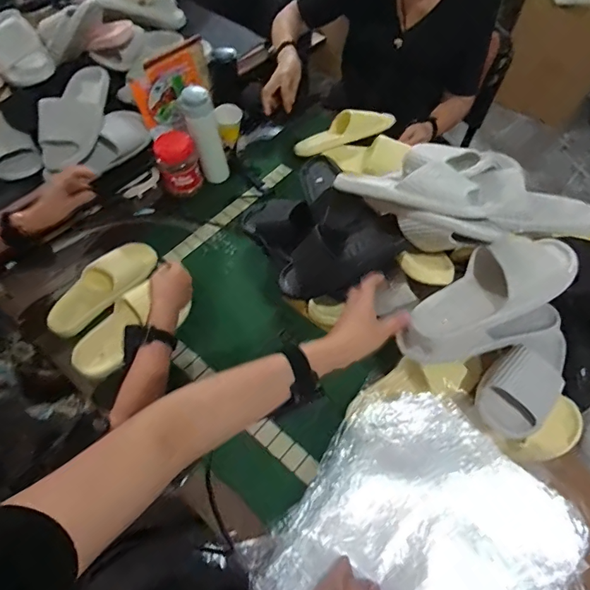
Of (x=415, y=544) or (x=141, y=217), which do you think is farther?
(x=141, y=217)

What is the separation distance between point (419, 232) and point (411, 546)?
45.4cm

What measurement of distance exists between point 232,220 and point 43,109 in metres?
0.438

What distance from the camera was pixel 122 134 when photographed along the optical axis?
3.166 ft

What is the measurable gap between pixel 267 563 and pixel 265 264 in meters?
0.548

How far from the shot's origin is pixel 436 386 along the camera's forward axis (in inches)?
27.63

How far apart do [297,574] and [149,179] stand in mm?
805

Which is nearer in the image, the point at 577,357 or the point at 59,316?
the point at 577,357

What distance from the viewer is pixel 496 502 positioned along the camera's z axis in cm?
62.7

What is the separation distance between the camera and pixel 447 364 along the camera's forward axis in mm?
707

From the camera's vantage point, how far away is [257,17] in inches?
61.04

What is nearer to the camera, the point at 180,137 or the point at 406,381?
the point at 406,381

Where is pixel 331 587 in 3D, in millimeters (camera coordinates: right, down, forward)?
(47, 381, 565)

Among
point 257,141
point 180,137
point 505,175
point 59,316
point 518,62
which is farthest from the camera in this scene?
point 518,62

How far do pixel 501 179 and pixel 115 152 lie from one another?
790 millimetres

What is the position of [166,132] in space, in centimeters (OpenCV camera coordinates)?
(-29.6, -37.2, 99.7)

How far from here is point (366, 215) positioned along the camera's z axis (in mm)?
749

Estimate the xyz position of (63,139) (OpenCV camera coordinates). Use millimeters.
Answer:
(-479, -321, 896)

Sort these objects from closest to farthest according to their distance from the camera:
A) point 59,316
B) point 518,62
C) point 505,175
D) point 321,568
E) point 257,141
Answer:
point 321,568, point 505,175, point 59,316, point 257,141, point 518,62

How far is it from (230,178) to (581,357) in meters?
0.816

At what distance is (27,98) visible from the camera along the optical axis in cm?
92.2

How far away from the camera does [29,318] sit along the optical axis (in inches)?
34.31

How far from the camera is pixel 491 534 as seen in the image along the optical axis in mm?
614
